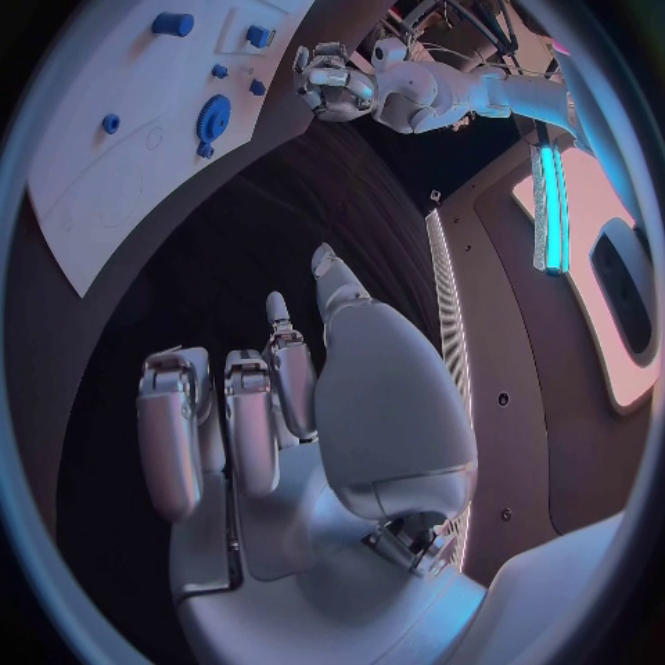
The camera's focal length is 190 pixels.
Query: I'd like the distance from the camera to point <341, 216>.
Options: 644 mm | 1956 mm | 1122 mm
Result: 1122 mm
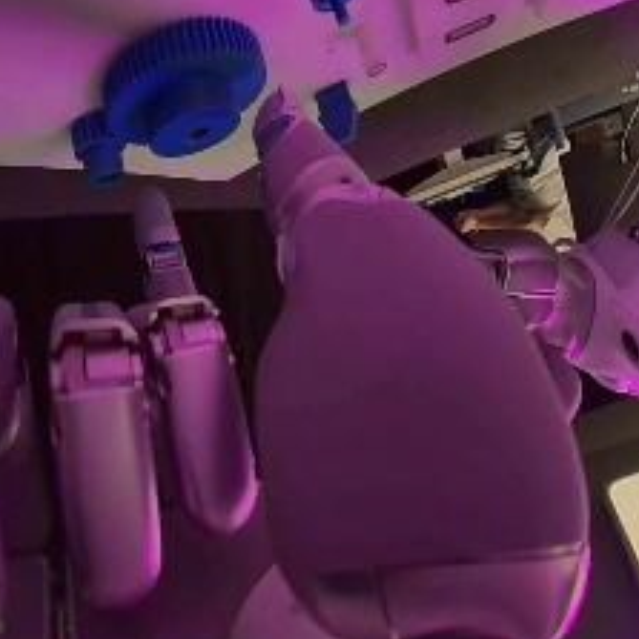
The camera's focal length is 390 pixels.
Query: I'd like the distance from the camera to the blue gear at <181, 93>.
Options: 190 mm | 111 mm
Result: 111 mm
